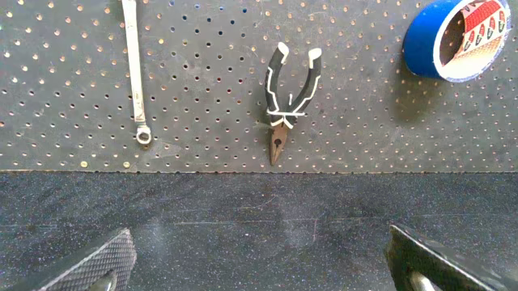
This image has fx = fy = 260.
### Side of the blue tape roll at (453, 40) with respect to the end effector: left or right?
Right.

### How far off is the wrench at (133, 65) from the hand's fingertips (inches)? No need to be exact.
11 in.

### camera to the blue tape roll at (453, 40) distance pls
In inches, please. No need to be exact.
13 in.

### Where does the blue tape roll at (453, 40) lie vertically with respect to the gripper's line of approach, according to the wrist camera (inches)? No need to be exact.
2 in up.

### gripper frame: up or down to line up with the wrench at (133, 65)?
Up.

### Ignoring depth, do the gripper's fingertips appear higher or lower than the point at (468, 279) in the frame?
Higher.

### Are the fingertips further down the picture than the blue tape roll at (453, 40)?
Yes.

